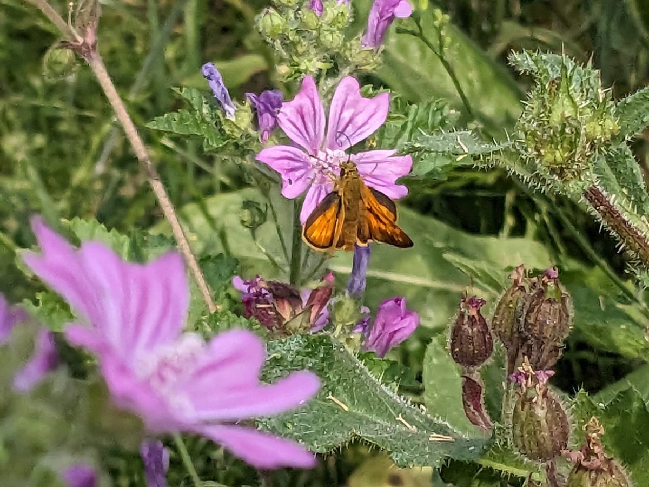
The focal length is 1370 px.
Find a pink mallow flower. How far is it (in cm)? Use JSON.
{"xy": [166, 353], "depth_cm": 15.6}
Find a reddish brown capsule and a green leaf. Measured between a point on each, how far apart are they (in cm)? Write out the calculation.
Reddish brown capsule: at (470, 334), depth ≈ 23.0 cm
Green leaf: at (358, 407), depth ≈ 22.8 cm
Gap in the image plane ≈ 2.2 cm
Depth gap = 23.0 − 22.8 = 0.2 cm
Total distance = √(gap in the image plane² + depth gap²) = √(2.2² + 0.2²) = 2.2 cm
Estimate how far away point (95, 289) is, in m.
0.146
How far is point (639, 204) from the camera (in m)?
0.257
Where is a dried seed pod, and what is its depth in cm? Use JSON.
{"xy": [545, 321], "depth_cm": 22.4}
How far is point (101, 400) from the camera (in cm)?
15.0
